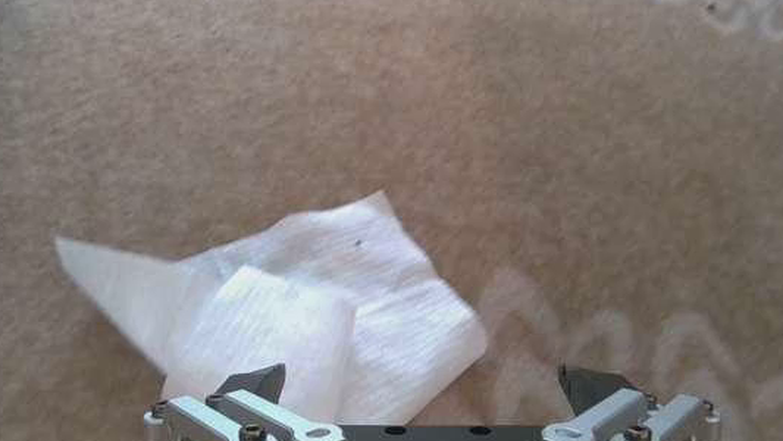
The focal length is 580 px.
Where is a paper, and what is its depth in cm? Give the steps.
Location: (332, 294)
Edges: (135, 344), (459, 298)
Span in pixels = √((459 - 135)² + (344 - 298)²) = 327 px
Real span ≈ 14.9 cm
Distance from the camera = focal length · real span / span in pixels = 580 · 14.9 / 327 = 26.4 cm
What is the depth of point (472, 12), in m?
0.446
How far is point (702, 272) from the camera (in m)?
0.326
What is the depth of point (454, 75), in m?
0.398
